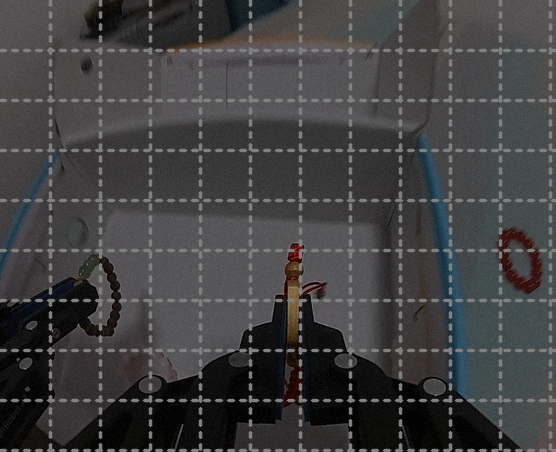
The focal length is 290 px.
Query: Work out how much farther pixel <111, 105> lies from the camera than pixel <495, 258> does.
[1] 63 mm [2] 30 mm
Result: [1] 63 mm
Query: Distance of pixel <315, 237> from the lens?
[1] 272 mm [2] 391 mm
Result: [1] 272 mm
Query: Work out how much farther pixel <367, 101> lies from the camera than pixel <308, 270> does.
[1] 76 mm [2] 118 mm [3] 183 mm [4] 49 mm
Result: [2] 118 mm
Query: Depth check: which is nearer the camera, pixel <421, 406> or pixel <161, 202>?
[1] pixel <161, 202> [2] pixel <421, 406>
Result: [2] pixel <421, 406>
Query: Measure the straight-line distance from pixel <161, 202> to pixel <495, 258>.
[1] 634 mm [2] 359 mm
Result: [2] 359 mm
